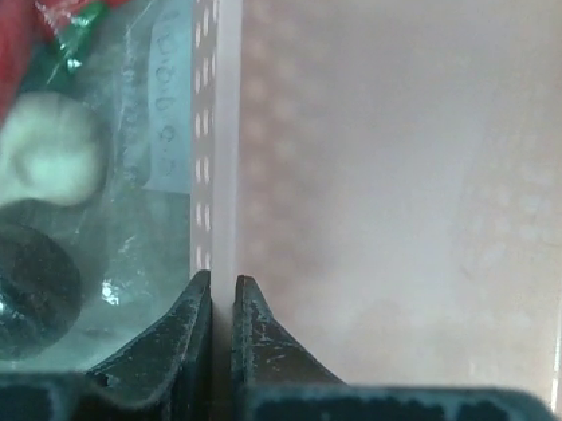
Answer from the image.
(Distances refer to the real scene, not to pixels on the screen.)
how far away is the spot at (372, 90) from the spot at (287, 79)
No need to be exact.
About 0.04 m.
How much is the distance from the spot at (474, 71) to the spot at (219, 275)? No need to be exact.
About 0.17 m.
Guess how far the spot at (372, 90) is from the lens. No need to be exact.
About 0.22 m.
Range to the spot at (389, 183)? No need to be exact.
About 0.22 m.
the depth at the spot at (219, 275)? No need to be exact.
About 0.12 m.
